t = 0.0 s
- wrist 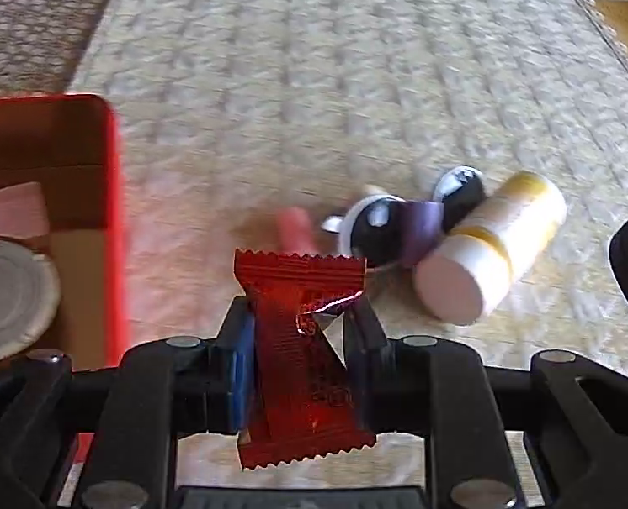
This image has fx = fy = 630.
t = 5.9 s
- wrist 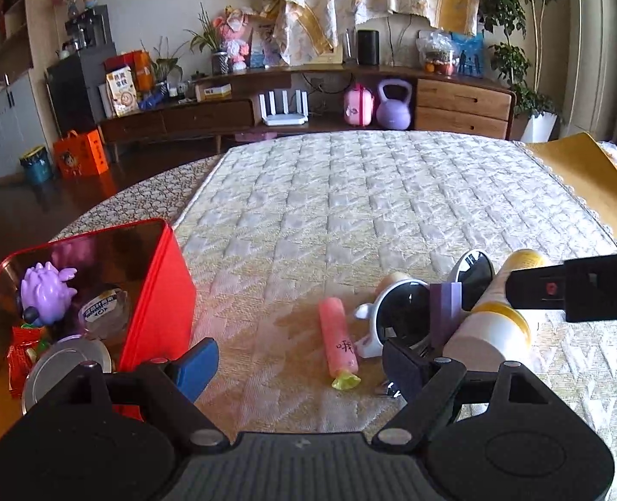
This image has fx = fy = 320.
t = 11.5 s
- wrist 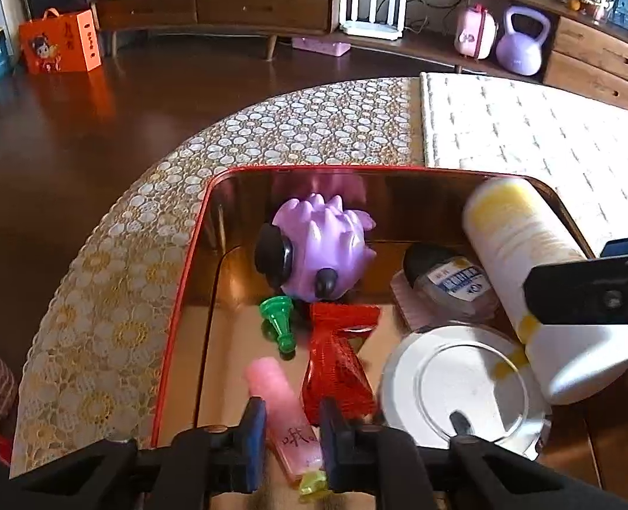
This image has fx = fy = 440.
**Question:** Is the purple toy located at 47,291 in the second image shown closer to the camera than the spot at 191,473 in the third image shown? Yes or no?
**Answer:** No.

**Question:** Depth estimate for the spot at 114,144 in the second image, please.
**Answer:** 182.7 centimeters.

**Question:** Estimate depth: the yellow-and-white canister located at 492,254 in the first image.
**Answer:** 31.9 centimeters.

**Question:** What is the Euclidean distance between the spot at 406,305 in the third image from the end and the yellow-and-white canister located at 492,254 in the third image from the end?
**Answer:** 5.5 centimeters.

